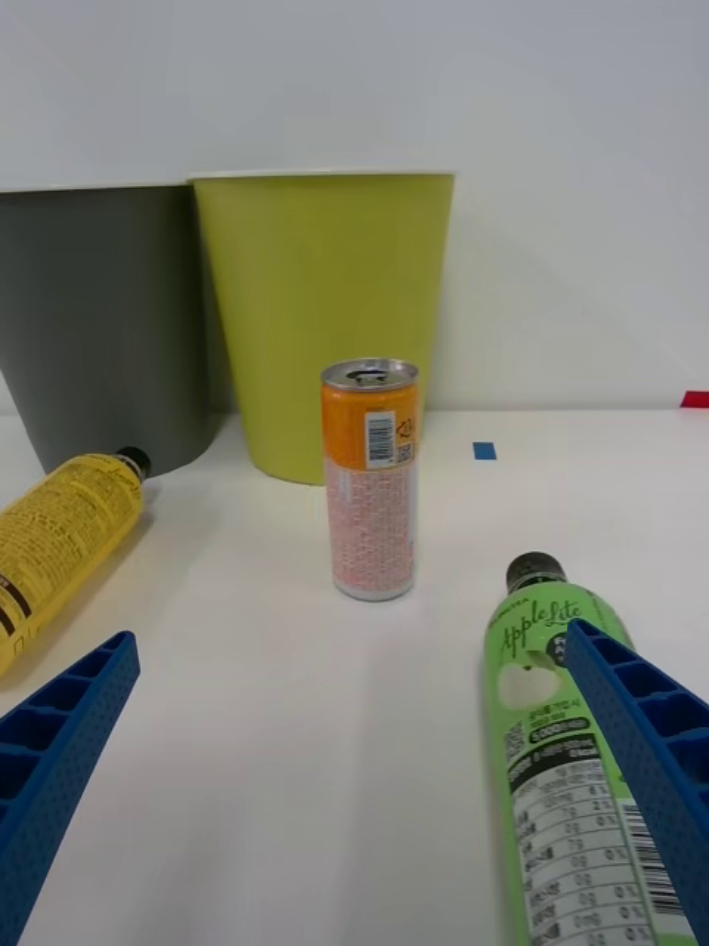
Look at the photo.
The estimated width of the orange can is 5 cm.
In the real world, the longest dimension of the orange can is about 14 cm.
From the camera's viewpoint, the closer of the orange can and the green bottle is the green bottle.
